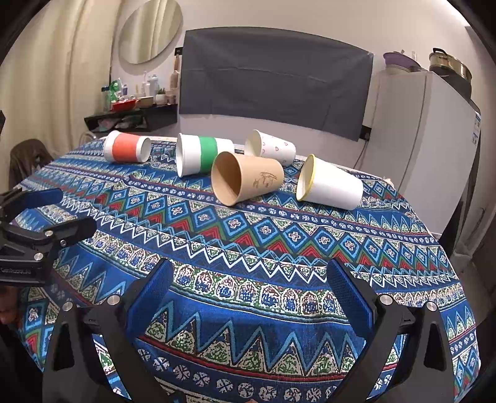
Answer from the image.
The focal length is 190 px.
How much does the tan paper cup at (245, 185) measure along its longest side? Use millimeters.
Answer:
99
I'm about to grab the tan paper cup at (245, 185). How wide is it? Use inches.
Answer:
2.2
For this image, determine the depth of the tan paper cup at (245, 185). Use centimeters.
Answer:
22.2
